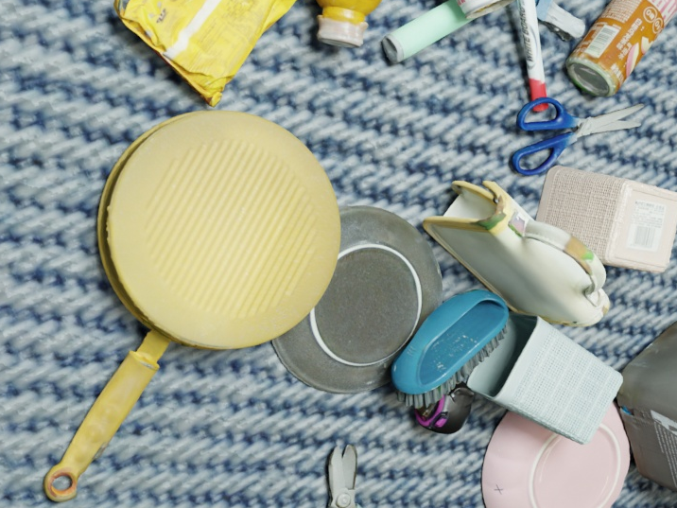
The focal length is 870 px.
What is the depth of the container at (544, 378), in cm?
84.8
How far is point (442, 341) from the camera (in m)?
0.781
